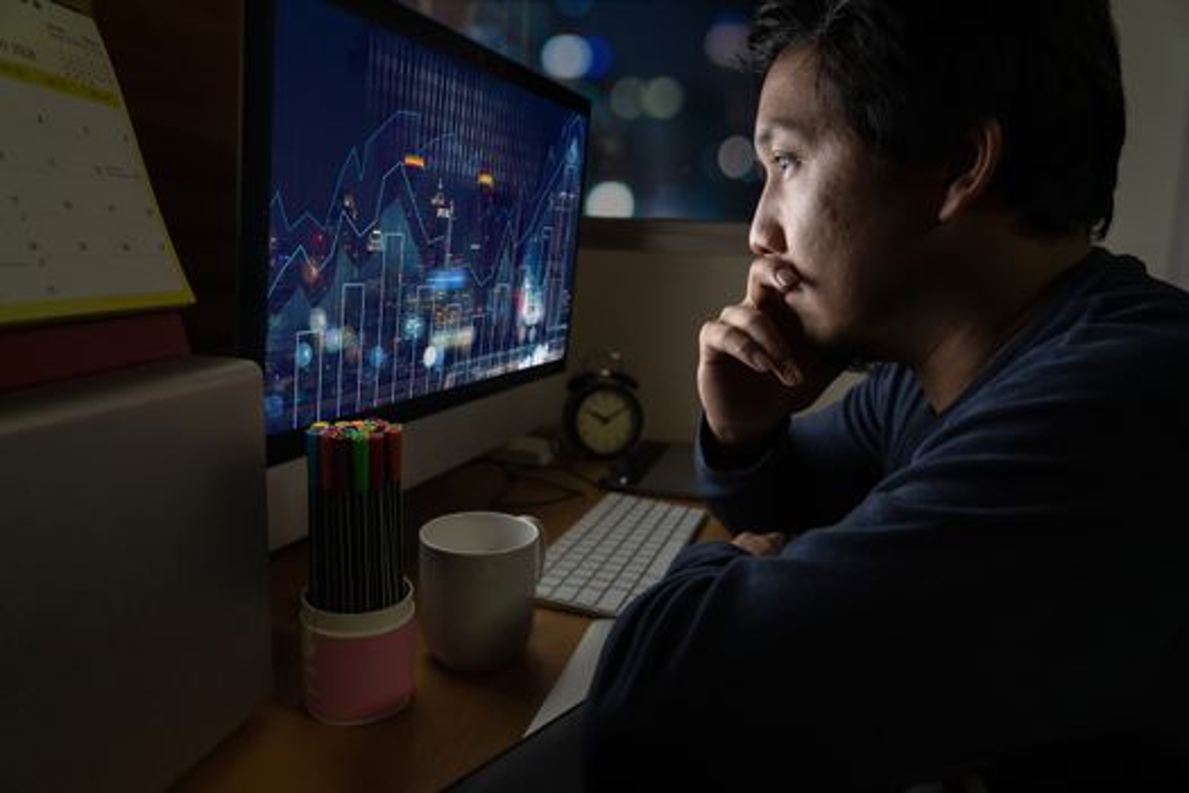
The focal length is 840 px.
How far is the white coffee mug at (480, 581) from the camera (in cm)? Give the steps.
Edge pixels: (480, 510), (480, 671)
Actual span ~ 13.4 cm
Span in the image = 671 - 510 = 161 px
Distance = focal length * actual span / span in the image = 840 * 13.4 / 161 = 69.9 cm
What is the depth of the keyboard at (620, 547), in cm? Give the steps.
Edge pixels: (554, 607), (672, 501)
Actual span ~ 18.2 cm
Span in the image = sqrt((672 - 554)**2 + (607 - 501)**2) = 159 px
Distance = focal length * actual span / span in the image = 840 * 18.2 / 159 = 96.2 cm
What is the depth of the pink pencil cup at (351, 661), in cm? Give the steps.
Edge pixels: (404, 582), (403, 708)
Actual span ~ 9.2 cm
Span in the image = sqrt((404 - 403)**2 + (708 - 582)**2) = 126 px
Distance = focal length * actual span / span in the image = 840 * 9.2 / 126 = 61.3 cm
